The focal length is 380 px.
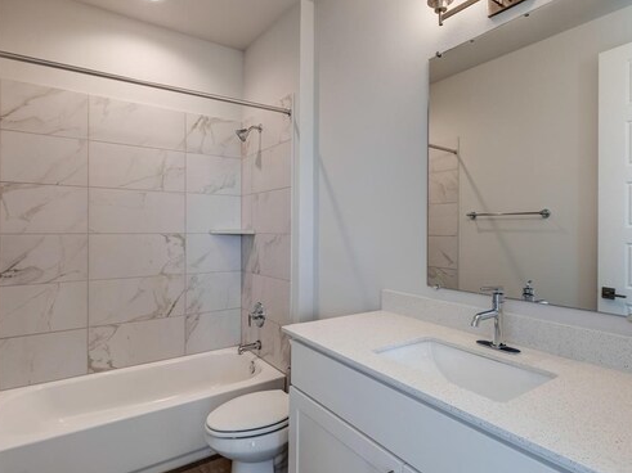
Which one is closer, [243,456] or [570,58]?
[570,58]

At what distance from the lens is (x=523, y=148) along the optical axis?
1.27 metres

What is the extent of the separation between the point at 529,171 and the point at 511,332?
0.55m

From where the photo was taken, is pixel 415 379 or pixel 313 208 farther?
pixel 313 208

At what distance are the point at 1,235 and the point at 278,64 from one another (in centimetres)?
191

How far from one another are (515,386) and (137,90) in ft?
8.90

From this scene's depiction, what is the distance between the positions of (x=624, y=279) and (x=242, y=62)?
2.86 meters

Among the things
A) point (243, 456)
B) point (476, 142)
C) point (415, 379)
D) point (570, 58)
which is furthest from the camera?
point (243, 456)

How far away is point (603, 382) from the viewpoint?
92cm

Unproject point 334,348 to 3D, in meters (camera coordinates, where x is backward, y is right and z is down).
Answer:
(-1.22, 0.06, 0.36)

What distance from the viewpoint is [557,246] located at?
118 cm

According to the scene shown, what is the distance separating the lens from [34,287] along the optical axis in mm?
2289

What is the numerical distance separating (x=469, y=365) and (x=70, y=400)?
232 cm

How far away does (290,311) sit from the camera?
2.31m

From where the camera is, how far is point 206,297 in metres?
2.83

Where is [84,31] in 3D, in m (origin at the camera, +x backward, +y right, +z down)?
(-2.41, -1.43, -1.28)

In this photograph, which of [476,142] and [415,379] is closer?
[415,379]

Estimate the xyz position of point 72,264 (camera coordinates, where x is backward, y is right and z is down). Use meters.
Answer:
(-2.40, -1.49, 0.17)

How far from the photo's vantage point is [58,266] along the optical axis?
2358 mm

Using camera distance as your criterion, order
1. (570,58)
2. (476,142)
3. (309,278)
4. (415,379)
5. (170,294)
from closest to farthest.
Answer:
1. (415,379)
2. (570,58)
3. (476,142)
4. (309,278)
5. (170,294)

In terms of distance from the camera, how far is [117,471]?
1922mm

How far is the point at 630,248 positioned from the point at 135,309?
104 inches

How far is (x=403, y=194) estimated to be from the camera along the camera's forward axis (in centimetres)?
169
